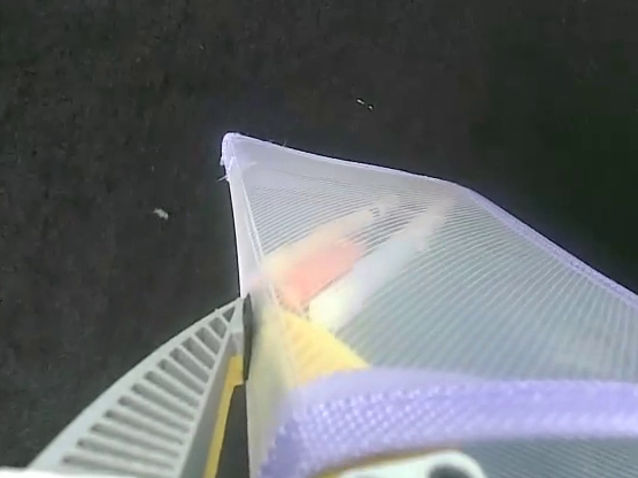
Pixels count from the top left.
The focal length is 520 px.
Tell me the distance from the viewpoint to the point at (212, 293).
=> 0.28 m
What distance is there between the point at (345, 398) and the point at (150, 301)?
=> 0.21 m
Distance of the point at (212, 293) relative to the point at (140, 262)?
=> 0.04 m
Depth reading at the point at (107, 290)?
=> 0.27 m
Measure the straight-line distance from the point at (290, 470) to the point at (107, 290).
=> 0.22 m
Depth estimate for the point at (140, 262), please.
=> 0.27 m
The point at (150, 301) is how far from the camera?
=> 0.27 m
Give me the depth of the point at (290, 470).
=> 0.08 m
